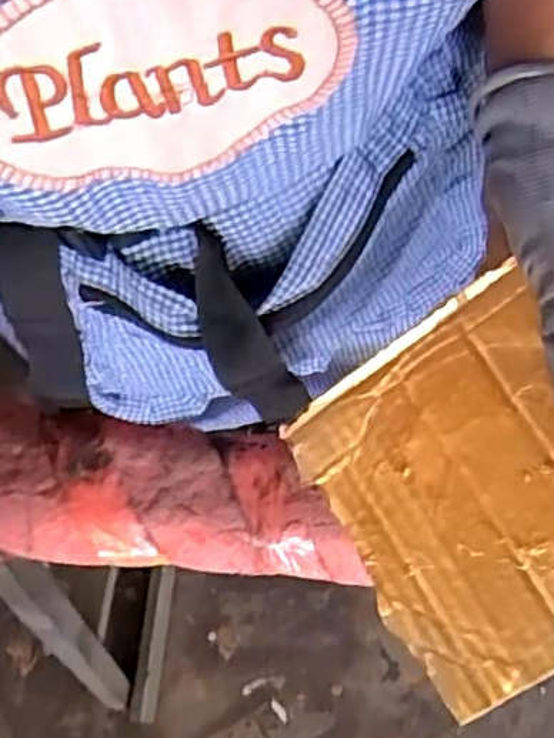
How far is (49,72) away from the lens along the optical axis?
238mm

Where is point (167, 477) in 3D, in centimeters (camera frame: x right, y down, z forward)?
(-7.1, 7.1, 54.8)

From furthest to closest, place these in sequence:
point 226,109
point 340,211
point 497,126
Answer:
point 340,211 > point 497,126 > point 226,109

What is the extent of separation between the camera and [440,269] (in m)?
0.514

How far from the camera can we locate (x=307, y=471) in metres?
0.405

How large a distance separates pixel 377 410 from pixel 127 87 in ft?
0.648

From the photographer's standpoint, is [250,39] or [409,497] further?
[409,497]

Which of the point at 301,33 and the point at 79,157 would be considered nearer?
the point at 301,33

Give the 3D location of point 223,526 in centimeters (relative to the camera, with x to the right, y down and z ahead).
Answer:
(-3.4, 10.2, 54.0)

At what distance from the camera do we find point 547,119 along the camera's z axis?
330 millimetres

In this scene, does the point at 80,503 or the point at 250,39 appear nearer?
the point at 250,39

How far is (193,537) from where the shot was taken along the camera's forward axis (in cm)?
54.2

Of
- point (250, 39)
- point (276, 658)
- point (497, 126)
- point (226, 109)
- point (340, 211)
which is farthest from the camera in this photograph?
point (276, 658)

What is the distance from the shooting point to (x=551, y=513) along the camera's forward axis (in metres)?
0.354

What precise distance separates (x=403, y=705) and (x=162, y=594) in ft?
1.348

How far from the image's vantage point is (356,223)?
0.390m

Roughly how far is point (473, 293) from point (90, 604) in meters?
0.750

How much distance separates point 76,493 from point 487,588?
0.287m

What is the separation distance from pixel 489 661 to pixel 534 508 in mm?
71

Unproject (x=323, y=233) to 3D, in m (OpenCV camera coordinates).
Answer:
(0.022, -0.063, 0.386)

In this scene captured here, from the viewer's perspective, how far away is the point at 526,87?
33.4 centimetres

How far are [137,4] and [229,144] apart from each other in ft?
0.240

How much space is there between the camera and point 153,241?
0.389 m
